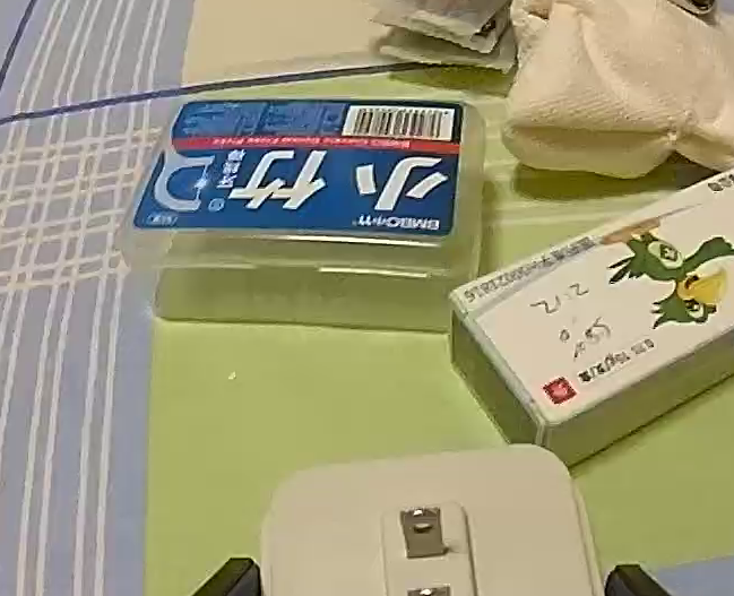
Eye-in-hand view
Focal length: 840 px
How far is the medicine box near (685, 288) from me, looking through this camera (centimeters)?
17.8 centimeters.
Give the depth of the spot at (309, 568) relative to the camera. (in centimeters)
13.8 centimeters.
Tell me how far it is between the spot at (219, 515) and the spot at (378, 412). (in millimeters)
44 millimeters.
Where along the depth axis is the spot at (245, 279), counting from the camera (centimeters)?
20.4 centimeters.
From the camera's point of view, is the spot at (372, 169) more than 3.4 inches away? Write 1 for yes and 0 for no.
1
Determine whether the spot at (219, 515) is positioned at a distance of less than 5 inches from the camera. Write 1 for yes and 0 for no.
0
